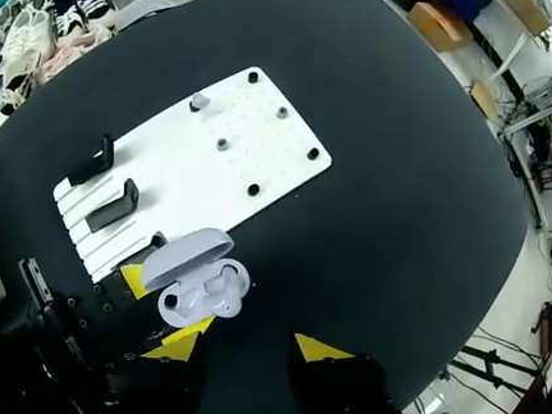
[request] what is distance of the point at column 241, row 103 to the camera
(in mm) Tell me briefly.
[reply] In camera coordinates, the point at column 241, row 103 has a depth of 300 millimetres.
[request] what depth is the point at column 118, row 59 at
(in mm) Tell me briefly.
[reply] From the lens, the point at column 118, row 59 is about 295 millimetres away.
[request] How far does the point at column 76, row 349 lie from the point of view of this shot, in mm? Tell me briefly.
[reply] From the viewpoint of this photo, the point at column 76, row 349 is 111 millimetres away.
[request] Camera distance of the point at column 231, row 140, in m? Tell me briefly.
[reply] Looking through the camera, the point at column 231, row 140 is about 0.289 metres away.
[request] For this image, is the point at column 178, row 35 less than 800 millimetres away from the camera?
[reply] Yes
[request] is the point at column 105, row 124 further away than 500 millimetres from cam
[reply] No
